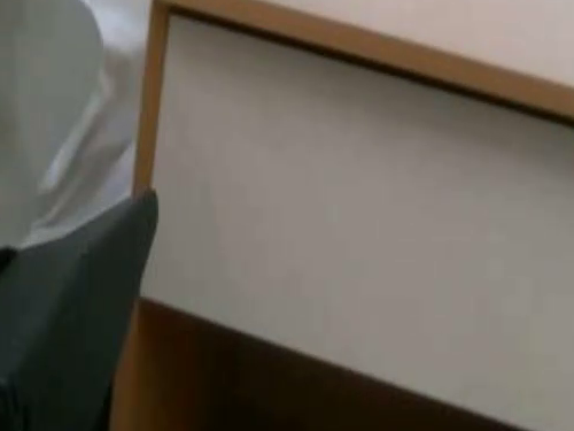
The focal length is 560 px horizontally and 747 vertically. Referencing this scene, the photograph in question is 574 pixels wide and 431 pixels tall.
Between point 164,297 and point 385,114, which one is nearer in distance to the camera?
point 385,114

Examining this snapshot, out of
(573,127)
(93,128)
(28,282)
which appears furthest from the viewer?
(93,128)

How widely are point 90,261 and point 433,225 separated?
10.50 inches

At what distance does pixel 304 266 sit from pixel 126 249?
0.250 meters

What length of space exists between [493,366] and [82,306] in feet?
0.989

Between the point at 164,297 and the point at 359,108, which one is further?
the point at 164,297

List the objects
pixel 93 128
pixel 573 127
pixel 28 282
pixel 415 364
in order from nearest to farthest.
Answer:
pixel 28 282
pixel 573 127
pixel 415 364
pixel 93 128

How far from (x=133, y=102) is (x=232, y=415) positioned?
0.333 meters

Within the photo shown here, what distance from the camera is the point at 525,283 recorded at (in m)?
0.331

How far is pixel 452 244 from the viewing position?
0.337 m

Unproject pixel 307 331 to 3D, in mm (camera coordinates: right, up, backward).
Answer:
(14, -56, -368)

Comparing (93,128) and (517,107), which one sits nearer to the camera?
(517,107)

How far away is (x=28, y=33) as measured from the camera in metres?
0.204

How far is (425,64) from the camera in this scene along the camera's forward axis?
308 mm

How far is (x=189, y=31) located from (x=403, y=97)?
13.6cm

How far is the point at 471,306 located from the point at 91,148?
0.935ft

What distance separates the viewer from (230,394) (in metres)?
0.692

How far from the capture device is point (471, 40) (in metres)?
0.624

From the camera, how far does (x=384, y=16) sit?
2.109 ft

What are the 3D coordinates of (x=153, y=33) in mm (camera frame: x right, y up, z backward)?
(-83, 86, -359)

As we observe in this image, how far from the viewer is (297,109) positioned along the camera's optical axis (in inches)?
13.57

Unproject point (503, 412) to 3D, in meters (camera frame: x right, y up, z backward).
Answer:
(0.137, -0.093, -0.347)

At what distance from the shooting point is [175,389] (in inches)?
19.51
